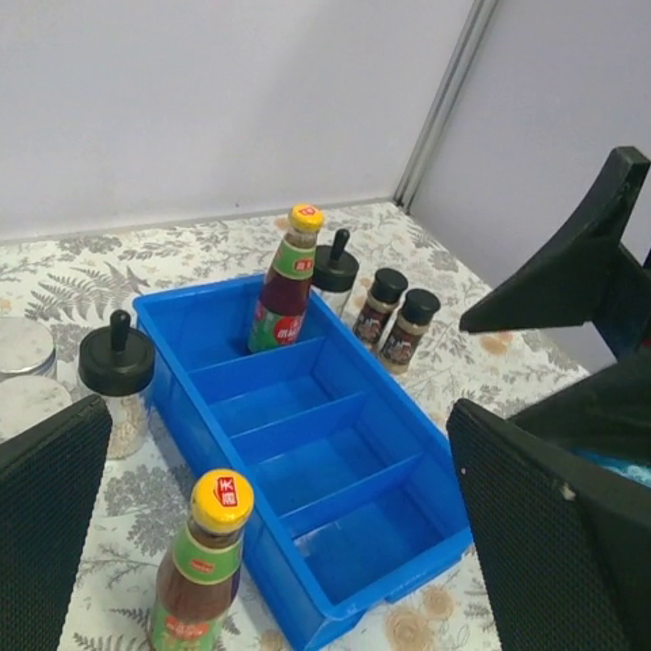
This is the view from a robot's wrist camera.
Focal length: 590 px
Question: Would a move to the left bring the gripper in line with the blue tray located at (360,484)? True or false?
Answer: False.

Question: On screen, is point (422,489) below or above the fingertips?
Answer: Below.

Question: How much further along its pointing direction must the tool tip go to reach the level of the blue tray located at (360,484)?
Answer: Approximately 0.141m.

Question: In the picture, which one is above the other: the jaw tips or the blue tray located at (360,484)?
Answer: The jaw tips.

